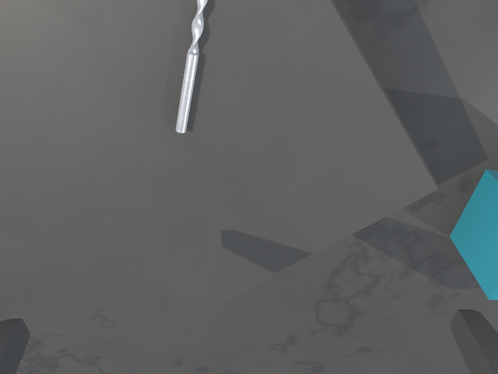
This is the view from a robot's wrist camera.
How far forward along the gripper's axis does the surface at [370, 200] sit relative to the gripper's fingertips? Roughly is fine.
0.06 m
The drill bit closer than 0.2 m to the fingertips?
yep
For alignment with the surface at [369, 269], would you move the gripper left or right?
right
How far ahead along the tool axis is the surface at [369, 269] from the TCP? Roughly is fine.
0.10 m
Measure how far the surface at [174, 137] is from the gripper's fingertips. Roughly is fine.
0.06 m
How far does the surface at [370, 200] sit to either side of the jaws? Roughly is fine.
0.05 m to the right
